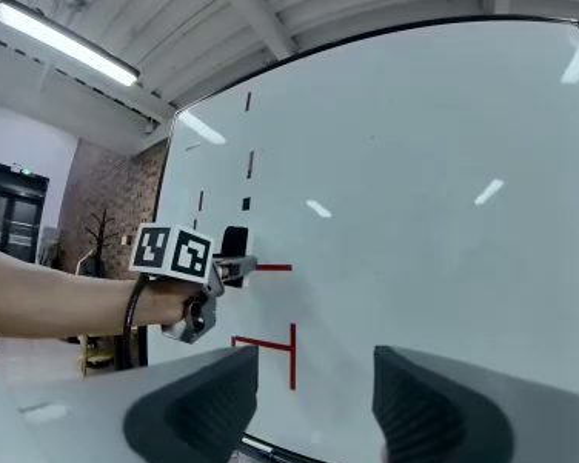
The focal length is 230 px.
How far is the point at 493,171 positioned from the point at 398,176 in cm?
15.1

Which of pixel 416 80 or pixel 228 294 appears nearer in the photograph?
pixel 416 80

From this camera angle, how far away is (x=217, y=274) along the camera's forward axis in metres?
0.312

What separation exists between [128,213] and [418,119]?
289.7 centimetres

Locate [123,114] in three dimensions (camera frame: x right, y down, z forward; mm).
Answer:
(-1969, -1360, 2295)

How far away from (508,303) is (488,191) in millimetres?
166

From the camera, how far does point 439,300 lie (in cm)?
28.3

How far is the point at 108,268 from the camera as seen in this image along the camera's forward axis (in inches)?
97.37

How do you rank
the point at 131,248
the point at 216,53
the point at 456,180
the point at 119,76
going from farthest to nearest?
1. the point at 131,248
2. the point at 216,53
3. the point at 119,76
4. the point at 456,180

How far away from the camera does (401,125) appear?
355mm

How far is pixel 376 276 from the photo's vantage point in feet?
1.104

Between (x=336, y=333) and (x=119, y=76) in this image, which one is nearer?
(x=336, y=333)

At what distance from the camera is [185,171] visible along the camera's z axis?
0.643 metres

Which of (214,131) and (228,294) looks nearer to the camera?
(228,294)

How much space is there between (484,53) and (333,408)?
2.322ft

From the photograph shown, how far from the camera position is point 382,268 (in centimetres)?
33.4

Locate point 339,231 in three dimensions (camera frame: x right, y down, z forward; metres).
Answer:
(0.083, 0.000, 0.380)

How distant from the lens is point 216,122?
617mm

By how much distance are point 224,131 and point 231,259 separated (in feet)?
1.299

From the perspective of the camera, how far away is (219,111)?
0.624m

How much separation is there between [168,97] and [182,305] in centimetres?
283.4

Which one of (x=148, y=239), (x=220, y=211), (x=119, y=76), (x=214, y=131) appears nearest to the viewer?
(x=148, y=239)

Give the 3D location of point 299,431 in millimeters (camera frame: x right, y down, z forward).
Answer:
(11, 365, 347)
